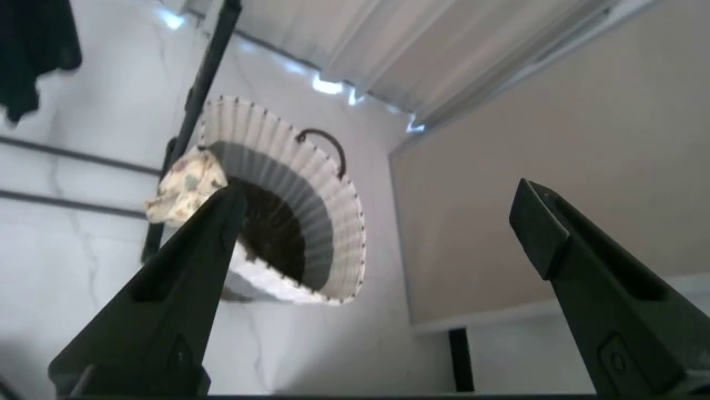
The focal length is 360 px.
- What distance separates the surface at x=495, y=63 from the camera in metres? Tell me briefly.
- Looking through the camera, the surface at x=495, y=63 is about 1.52 meters away.
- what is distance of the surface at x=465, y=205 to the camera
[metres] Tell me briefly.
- Relative to the camera, the surface at x=465, y=205 sits at a depth of 1.33 meters.
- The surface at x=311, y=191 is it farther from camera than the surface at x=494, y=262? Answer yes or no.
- no
